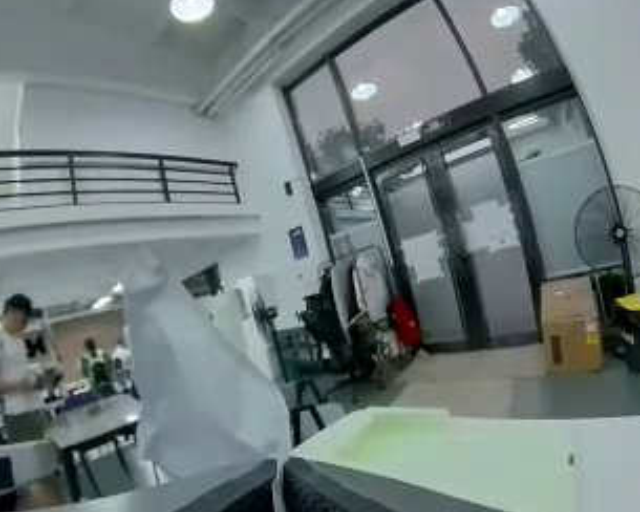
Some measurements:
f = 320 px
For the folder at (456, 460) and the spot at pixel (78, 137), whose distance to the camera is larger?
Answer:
The spot at pixel (78, 137).
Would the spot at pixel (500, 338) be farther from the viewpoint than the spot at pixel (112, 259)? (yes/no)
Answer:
No.
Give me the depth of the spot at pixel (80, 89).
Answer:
3.72 m.
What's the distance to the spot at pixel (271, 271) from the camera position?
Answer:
5.10 m.
